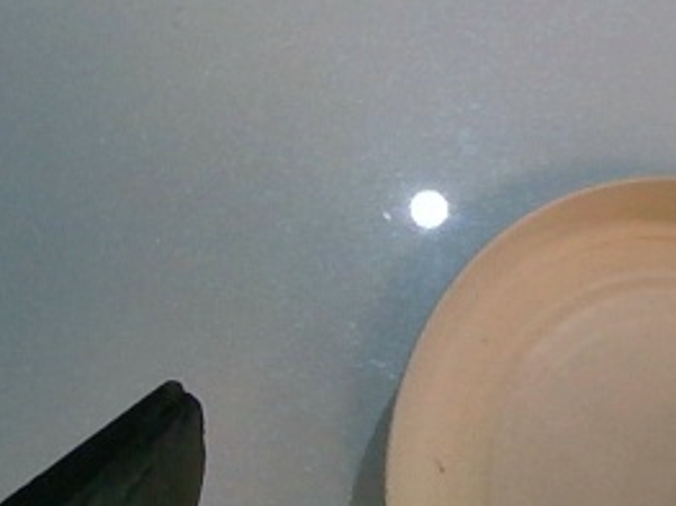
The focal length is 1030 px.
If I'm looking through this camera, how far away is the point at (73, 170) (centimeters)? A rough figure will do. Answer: 38 cm
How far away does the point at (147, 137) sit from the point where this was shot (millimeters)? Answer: 384 mm
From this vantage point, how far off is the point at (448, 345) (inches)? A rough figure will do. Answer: 13 in
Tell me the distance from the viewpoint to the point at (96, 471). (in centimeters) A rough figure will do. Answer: 9 cm
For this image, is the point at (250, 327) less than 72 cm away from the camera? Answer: yes
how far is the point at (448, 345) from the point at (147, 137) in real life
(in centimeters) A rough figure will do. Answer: 13 cm
